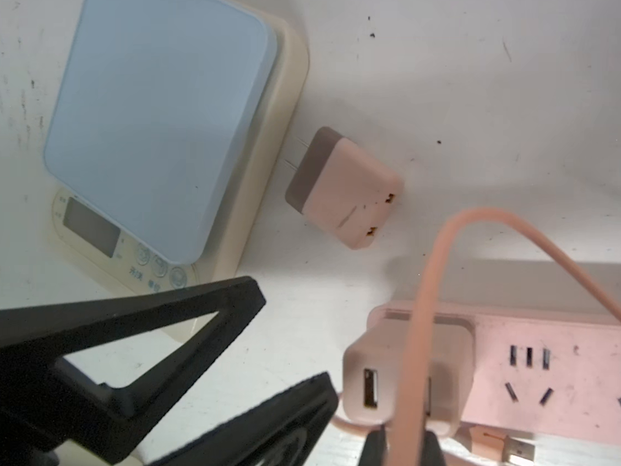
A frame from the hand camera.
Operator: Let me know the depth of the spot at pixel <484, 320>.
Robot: 14.3 cm
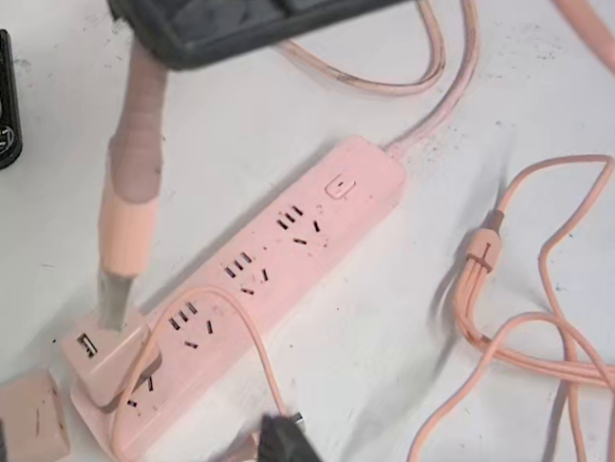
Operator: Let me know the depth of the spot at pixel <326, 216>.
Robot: 39.8 cm
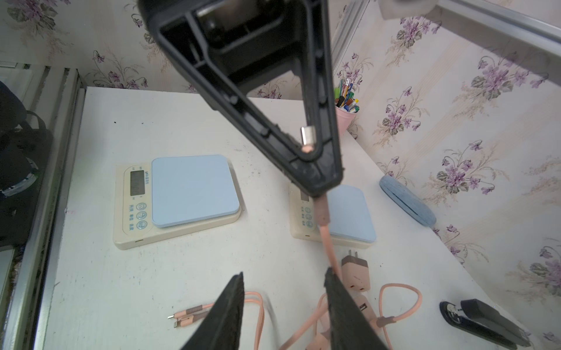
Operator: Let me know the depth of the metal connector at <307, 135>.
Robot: 8.6 cm
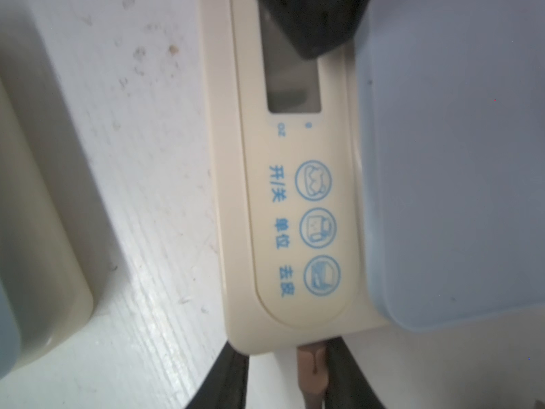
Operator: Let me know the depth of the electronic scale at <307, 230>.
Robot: 7.1 cm
